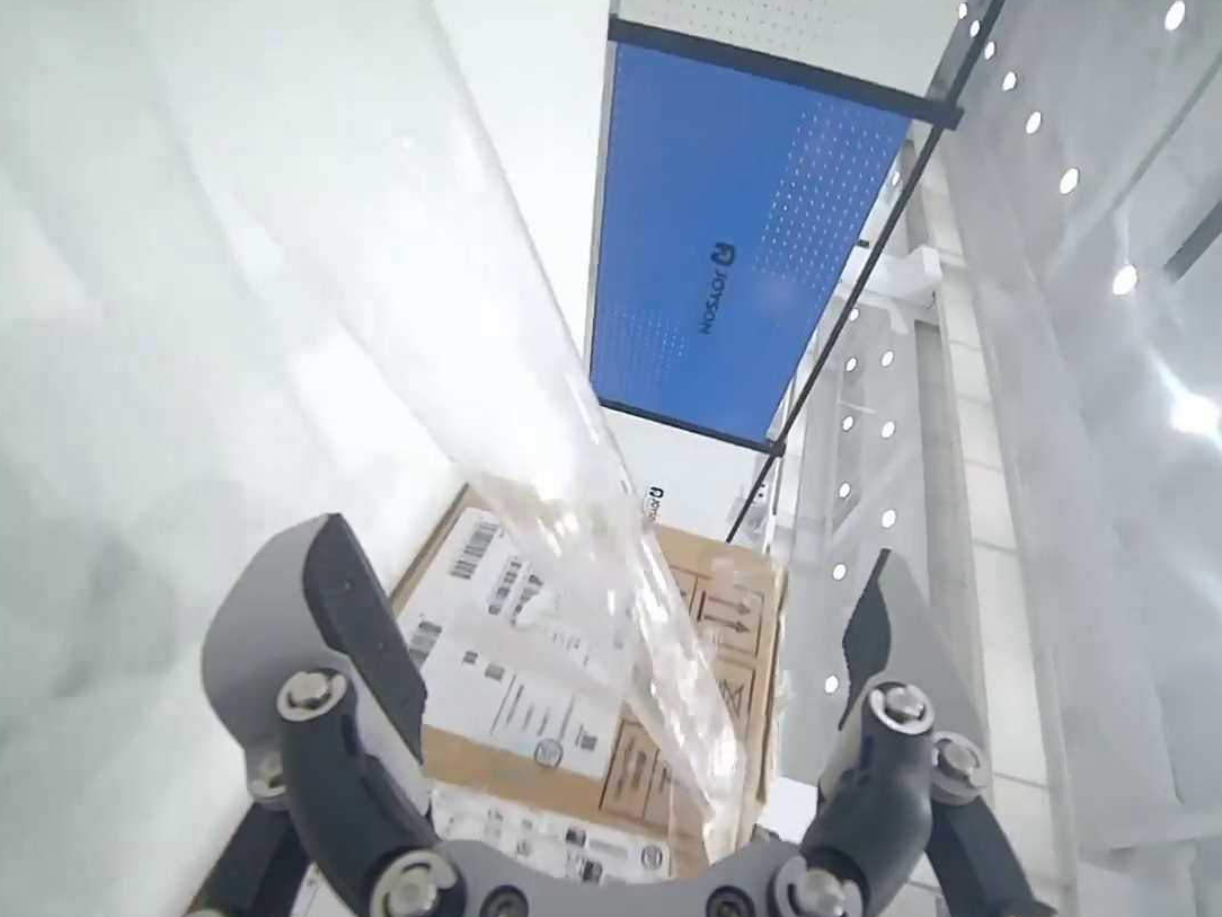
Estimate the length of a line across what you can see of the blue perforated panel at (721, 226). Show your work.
Physical size ≈ 140.3 cm
Endpoints: (666, 423), (764, 78)
Size in pixels = √((764 - 666)² + (423 - 78)²) = 359 px
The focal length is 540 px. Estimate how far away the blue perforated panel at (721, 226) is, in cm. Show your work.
Depth = focal length × physical size / size in pixels = 540 × 140.3 / 359 = 211.0 cm
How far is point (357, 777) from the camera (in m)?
0.07
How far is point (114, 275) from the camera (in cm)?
8.6
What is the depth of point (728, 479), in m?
2.89
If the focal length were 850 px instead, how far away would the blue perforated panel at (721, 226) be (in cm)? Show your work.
Depth = focal length × physical size / size in pixels = 850 × 140.3 / 359 = 332.2 cm
